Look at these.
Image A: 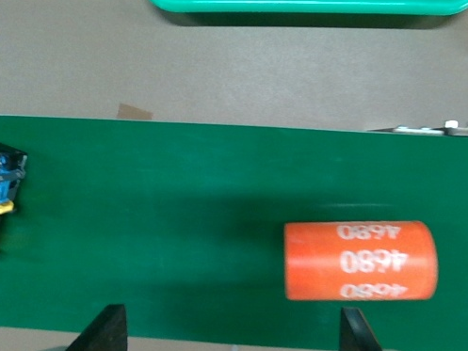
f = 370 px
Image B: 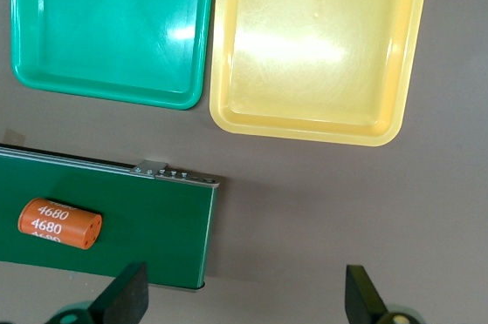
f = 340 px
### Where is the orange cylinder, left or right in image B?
left

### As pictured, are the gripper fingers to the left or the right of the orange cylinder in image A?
left

